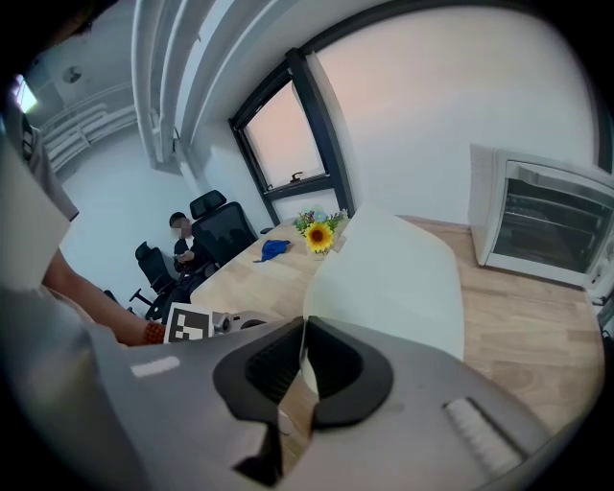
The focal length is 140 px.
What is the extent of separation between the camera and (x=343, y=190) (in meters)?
0.86

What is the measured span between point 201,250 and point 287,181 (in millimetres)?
1025

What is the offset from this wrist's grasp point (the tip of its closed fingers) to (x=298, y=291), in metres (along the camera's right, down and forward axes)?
(-0.018, 0.079, 0.293)

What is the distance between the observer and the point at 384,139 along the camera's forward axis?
608 millimetres

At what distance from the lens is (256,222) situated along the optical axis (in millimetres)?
1447

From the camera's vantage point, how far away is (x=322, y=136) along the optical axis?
717 millimetres

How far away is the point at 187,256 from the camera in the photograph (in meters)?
1.07

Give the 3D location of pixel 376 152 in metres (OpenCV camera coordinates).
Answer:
(0.384, -0.512, 0.677)

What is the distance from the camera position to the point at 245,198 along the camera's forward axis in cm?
132.0

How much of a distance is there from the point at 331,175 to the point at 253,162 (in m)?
0.85

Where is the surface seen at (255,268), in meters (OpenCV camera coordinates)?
(-0.217, 0.101, 0.578)

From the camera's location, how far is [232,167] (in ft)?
3.85

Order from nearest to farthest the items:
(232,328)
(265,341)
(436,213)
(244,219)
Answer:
(265,341)
(232,328)
(436,213)
(244,219)

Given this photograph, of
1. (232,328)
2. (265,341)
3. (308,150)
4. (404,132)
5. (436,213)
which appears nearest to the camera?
(265,341)

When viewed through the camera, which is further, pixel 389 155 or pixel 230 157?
pixel 230 157

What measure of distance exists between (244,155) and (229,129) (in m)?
0.30

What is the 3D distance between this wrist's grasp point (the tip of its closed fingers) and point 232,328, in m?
0.17

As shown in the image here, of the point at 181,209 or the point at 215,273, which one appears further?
the point at 181,209

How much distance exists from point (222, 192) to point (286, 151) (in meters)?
0.88

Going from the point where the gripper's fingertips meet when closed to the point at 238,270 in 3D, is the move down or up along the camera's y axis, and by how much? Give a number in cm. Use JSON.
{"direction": "down", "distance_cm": 6.6}

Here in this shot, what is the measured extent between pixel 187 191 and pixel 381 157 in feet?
7.49

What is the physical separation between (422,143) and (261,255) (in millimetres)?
963

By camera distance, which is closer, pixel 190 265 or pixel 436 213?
pixel 436 213

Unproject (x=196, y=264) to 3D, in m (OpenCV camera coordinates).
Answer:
(-1.020, 0.178, 1.122)

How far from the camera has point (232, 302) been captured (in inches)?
17.47

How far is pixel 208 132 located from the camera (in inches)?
36.89

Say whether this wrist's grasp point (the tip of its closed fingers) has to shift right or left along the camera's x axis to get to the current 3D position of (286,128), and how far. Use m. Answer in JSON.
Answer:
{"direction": "left", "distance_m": 0.147}
